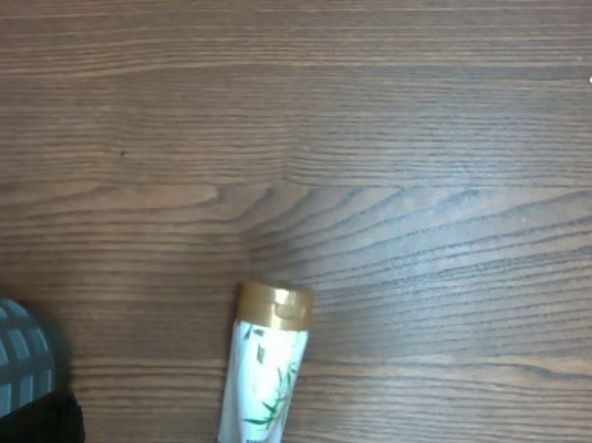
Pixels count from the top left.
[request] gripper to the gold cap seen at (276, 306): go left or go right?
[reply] left
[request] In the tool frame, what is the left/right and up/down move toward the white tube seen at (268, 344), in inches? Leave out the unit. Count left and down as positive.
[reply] [1.6, 4.5]
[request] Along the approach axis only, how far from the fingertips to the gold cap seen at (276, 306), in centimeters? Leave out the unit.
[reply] 18.4
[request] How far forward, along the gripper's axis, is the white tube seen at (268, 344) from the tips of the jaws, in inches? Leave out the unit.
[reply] 6.8
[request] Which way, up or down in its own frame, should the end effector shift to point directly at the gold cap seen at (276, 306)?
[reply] down
